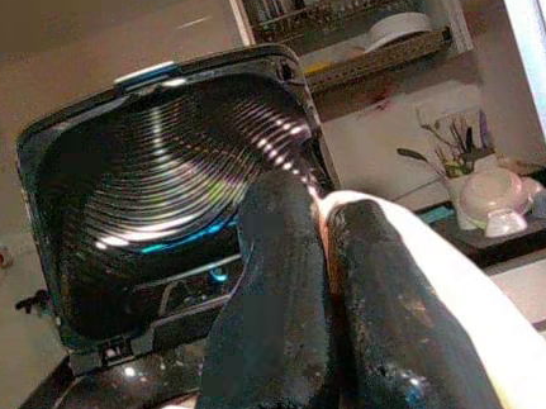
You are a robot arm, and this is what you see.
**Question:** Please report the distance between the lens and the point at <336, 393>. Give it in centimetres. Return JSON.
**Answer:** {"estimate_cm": 6.0}

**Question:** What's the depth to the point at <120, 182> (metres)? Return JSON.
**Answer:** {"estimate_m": 0.740}

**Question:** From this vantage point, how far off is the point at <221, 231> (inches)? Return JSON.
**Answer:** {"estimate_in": 29.3}

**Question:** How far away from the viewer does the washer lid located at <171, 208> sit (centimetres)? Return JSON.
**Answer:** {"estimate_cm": 73.7}

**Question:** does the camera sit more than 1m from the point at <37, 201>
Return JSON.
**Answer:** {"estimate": false}

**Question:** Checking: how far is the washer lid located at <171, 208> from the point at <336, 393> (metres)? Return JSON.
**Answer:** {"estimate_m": 0.694}

